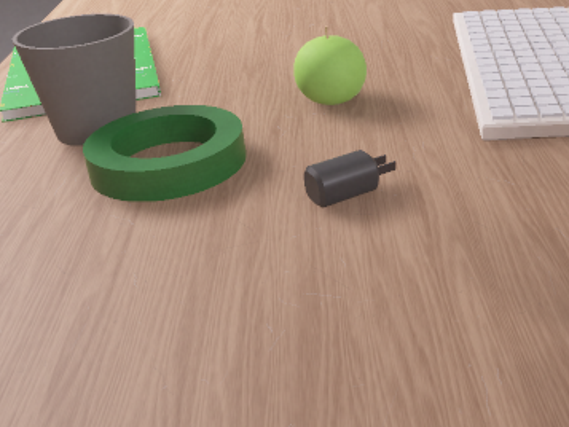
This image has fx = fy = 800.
Of the cup @ 80,72 and point 467,23, the one in front from the camera's view is the cup @ 80,72.
Of point 453,163 and point 115,27, the one in front from the camera's view is point 453,163.
The camera is separated from point 142,134 by 645mm.
From the lens, point 455,128 is about 623mm away.
The camera is separated from point 321,86 by 660mm.
The cup @ 80,72 and point 321,86 are 184mm apart.
Point 333,58 lies at roughly 653mm from the camera.
